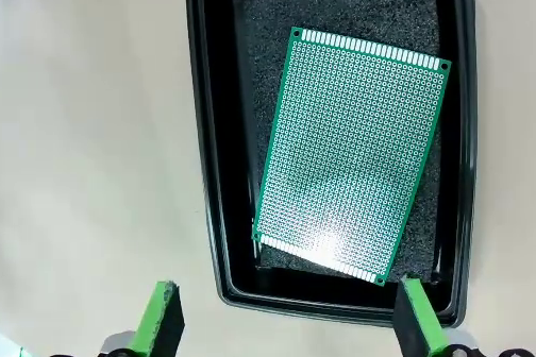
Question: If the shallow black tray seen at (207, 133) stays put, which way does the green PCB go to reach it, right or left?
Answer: left

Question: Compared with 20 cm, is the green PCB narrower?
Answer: yes

